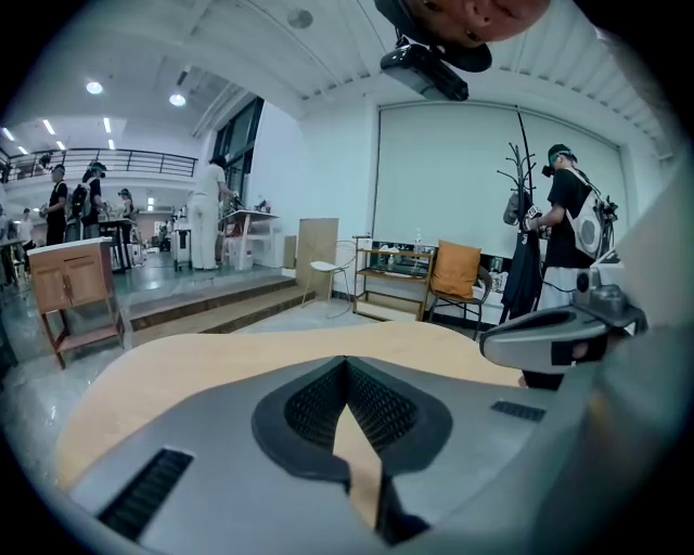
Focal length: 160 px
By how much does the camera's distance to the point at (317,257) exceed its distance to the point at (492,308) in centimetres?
78
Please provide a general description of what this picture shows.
The picture shows a wide-angle view past a gripper's jaws into a large indoor space with several people, assorted furniture and a raised area reached by steps.
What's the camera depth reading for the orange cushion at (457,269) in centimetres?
121
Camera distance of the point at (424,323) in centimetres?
54
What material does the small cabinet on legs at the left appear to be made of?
Wood
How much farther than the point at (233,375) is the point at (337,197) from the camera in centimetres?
157
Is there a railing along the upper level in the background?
Yes, a railing runs along the upper level in the background.
